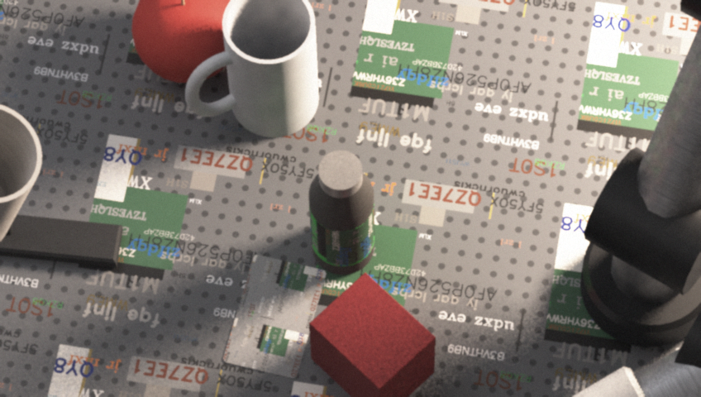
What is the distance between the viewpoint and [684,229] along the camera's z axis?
188.4 centimetres

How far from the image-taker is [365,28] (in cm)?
212.0

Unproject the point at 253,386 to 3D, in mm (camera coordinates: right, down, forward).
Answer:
(-68, 133, 1998)

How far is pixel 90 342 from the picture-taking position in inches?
79.29

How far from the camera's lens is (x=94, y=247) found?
2.032 meters

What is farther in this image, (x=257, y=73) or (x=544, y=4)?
(x=544, y=4)

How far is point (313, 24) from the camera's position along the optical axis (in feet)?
6.532

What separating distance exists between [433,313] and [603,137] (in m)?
0.188

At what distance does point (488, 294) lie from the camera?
202.6 cm

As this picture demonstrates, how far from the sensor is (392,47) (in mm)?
2113

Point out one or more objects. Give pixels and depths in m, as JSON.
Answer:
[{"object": "block", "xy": [372, 343], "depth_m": 1.940}, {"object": "mug", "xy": [264, 83], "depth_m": 2.006}]

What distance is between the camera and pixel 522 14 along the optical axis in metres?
2.123

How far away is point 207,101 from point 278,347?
205mm

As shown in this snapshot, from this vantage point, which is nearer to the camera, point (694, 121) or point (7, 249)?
point (694, 121)

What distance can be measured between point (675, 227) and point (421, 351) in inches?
7.72

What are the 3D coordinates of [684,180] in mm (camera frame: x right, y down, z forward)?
(220, -12, 1868)

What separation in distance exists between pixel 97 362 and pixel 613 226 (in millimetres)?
384
